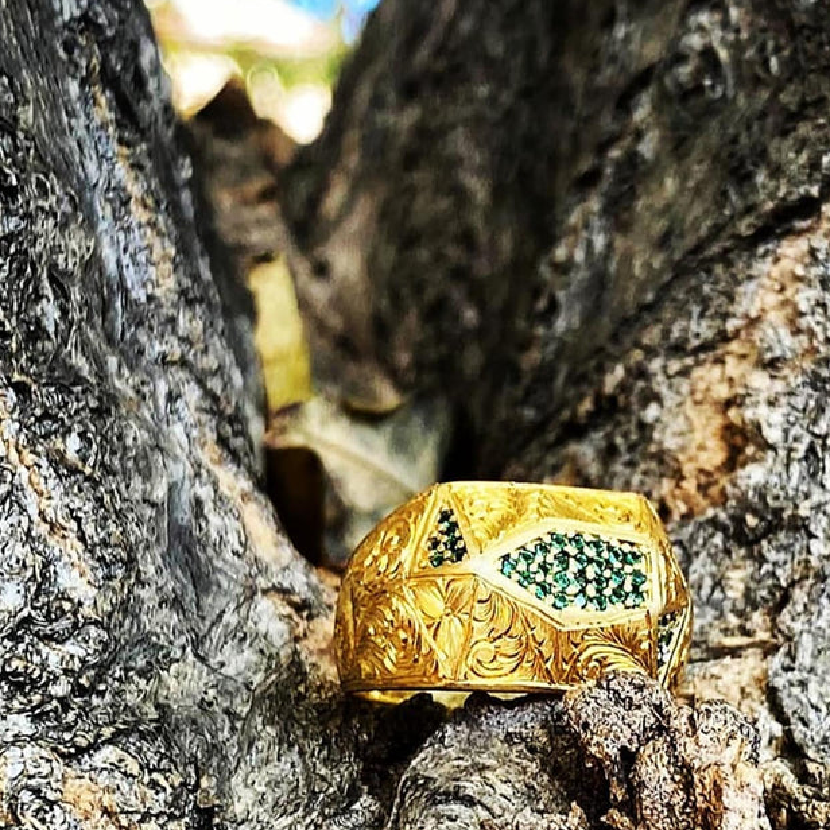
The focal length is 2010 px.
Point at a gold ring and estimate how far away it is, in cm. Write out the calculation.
Location: (511, 592)
Edges: (338, 605), (683, 578)
Apparent size = √((683 - 338)² + (605 - 578)²) = 346 px
Real size ≈ 2.2 cm
Depth = focal length × real size / apparent size = 2010 × 2.2 / 346 = 12.8 cm
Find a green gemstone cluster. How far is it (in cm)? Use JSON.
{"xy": [580, 570], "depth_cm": 12.7}
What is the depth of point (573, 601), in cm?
12.6
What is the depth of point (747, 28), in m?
0.16
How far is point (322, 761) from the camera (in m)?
0.13
